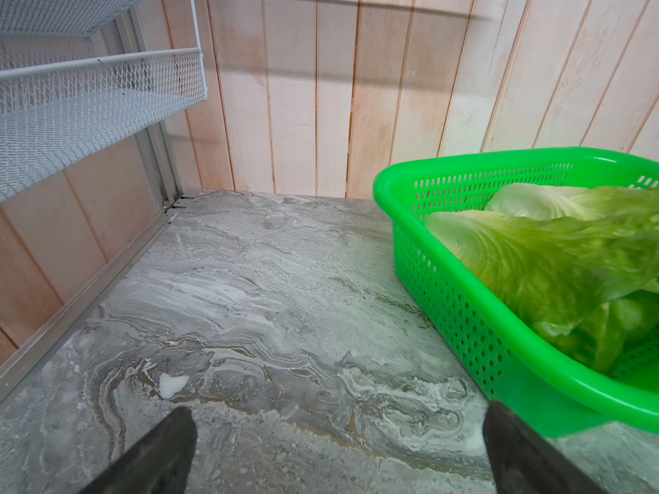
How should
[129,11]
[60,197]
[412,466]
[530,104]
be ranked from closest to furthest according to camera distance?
1. [412,466]
2. [60,197]
3. [129,11]
4. [530,104]

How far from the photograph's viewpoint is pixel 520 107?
0.388m

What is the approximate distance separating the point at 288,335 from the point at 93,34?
344 millimetres

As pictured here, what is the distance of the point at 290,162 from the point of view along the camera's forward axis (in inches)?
17.04

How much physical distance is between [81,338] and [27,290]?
8.0 cm

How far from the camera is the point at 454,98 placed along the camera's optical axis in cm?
38.4

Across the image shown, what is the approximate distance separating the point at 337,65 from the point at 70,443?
1.350ft

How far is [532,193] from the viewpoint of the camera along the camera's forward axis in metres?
0.279

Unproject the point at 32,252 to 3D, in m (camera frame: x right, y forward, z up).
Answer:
(-0.273, 0.277, -0.005)

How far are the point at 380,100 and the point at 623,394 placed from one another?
14.41 inches

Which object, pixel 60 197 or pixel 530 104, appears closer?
pixel 60 197

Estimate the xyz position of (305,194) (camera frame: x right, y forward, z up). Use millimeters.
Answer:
(-37, 459, 77)

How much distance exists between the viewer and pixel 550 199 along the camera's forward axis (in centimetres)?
26.2

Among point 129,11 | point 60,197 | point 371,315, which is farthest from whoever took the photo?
point 129,11

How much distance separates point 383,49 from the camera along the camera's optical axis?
0.357 m

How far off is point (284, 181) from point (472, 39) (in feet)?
0.980

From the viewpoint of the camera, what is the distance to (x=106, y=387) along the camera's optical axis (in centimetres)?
21.4

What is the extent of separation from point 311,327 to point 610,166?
399 mm

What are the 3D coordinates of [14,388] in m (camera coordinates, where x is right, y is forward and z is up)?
(-0.223, 0.212, -0.094)

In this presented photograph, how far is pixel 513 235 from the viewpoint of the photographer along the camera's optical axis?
198 millimetres

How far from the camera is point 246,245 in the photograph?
0.349 metres

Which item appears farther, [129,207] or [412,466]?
[129,207]

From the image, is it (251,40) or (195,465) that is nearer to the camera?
(195,465)
